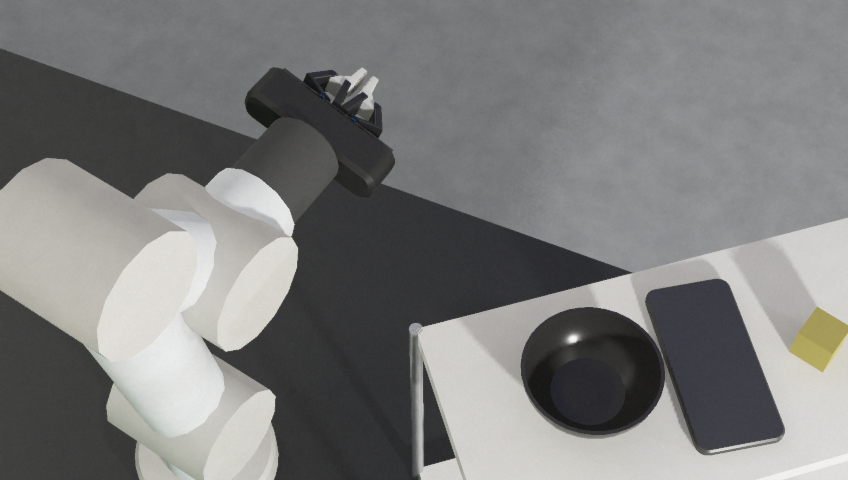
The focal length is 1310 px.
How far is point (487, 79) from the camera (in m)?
2.788
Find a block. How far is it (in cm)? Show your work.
Location: (819, 339)
Endpoints: (806, 361), (833, 317)
Size in the image = √((833 − 806)² + (361 − 317)²) = 52 px
Physical size ≈ 4.0 cm
Distance from the camera = focal length × physical size ÷ size in the image = 1310 × 4.0 ÷ 52 = 100.8 cm
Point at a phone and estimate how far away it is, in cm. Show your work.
Location: (714, 367)
Endpoints: (672, 380), (755, 352)
Size in the image = √((755 − 672)² + (380 − 352)²) = 88 px
Physical size ≈ 7.2 cm
Distance from the camera = focal length × physical size ÷ size in the image = 1310 × 7.2 ÷ 88 = 107.2 cm
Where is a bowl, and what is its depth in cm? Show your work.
Location: (592, 372)
Endpoints: (542, 322), (641, 421)
Size in the image = √((641 − 542)² + (421 − 322)²) = 140 px
Physical size ≈ 10.5 cm
Distance from the camera = focal length × physical size ÷ size in the image = 1310 × 10.5 ÷ 140 = 98.2 cm
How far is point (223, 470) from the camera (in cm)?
118.4
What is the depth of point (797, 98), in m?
2.757
